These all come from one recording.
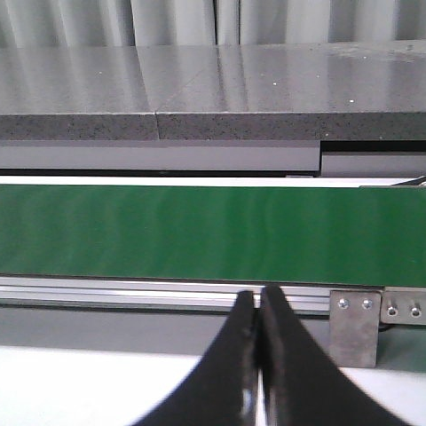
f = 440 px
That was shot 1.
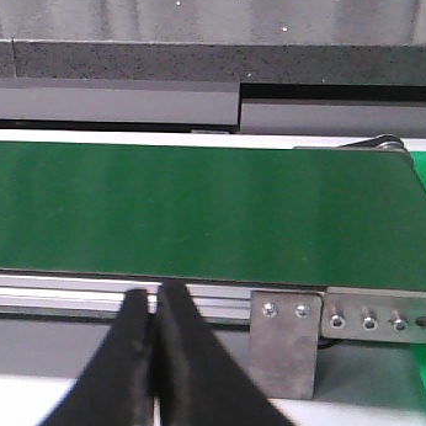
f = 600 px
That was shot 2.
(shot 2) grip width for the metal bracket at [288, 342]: 1.3 inches
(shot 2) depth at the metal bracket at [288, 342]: 11.9 inches
